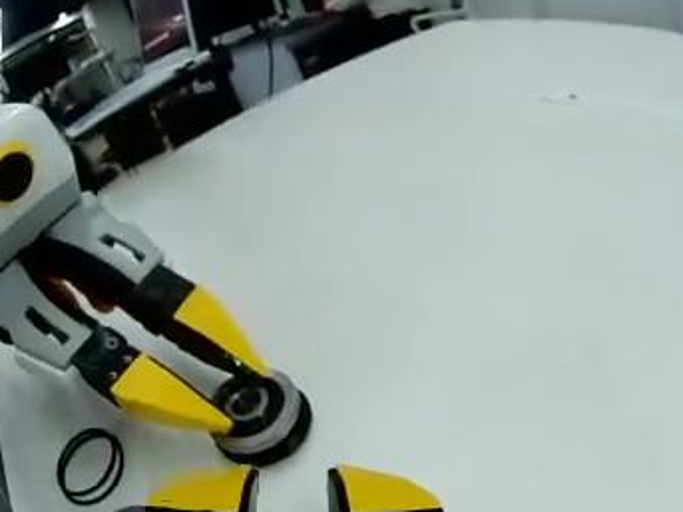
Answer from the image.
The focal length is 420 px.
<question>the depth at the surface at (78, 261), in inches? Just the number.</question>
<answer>6.9</answer>
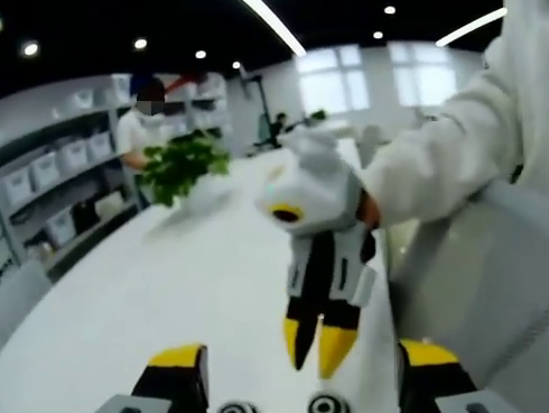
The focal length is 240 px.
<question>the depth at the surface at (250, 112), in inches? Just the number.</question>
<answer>192.7</answer>
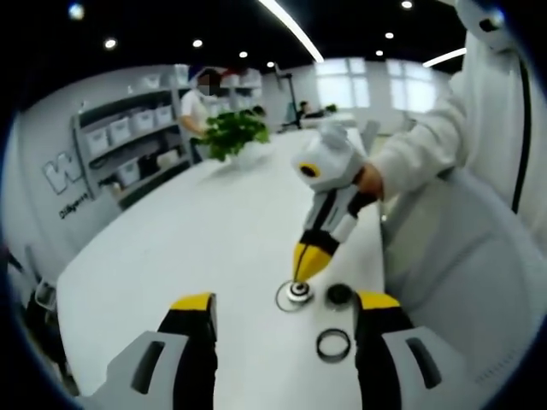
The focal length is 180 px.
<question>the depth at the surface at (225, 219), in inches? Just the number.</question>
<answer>19.5</answer>
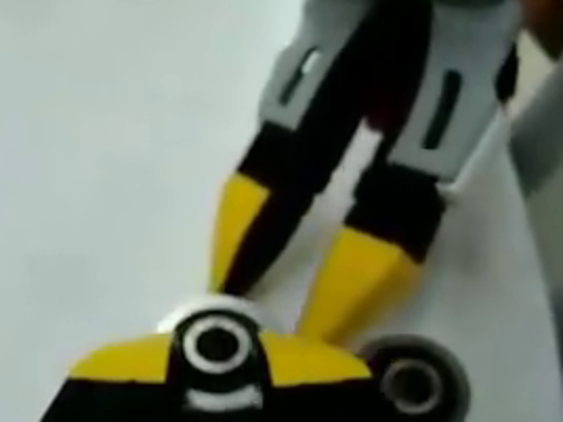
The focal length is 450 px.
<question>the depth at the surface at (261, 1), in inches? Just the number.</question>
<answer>17.5</answer>
